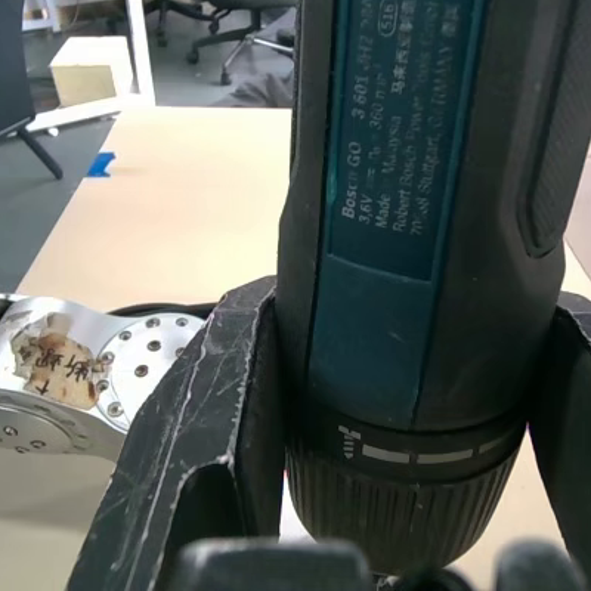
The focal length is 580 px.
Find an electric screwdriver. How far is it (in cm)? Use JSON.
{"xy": [464, 3], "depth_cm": 5.4}
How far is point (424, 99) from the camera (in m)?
0.057
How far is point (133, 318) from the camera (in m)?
0.246
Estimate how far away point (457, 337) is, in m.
0.065
